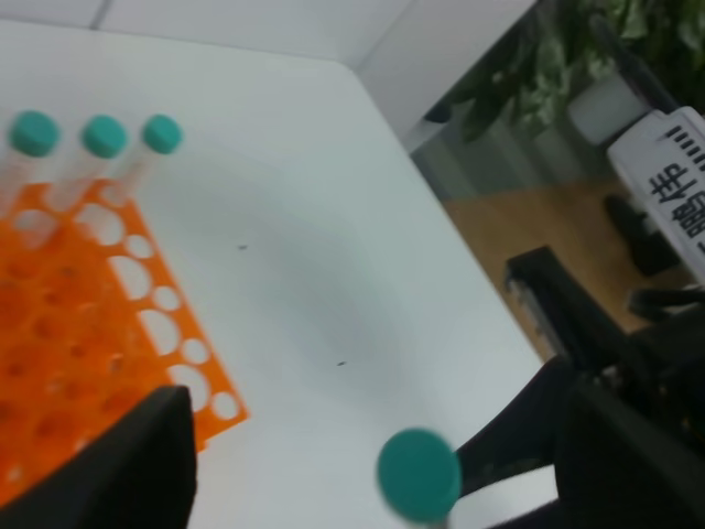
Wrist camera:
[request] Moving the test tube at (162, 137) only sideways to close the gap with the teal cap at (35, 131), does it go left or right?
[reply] left
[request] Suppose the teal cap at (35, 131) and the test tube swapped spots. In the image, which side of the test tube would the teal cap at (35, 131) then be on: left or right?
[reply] right
